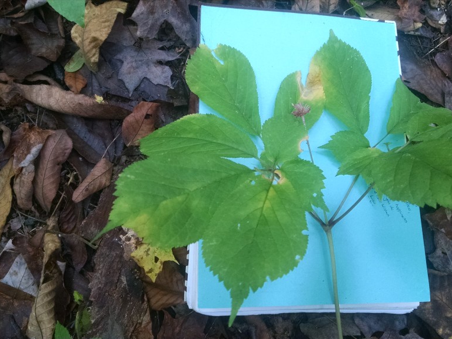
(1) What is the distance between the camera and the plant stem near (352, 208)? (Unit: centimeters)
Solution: 40.6 centimeters
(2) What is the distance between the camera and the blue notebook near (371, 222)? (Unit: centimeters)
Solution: 44.6 centimeters
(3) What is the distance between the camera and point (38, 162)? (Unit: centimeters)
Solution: 46.8 centimeters
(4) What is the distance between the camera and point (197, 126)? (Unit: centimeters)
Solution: 36.4 centimeters
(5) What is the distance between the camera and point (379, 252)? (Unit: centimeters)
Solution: 44.1 centimeters
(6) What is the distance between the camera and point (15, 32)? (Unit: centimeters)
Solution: 48.0 centimeters
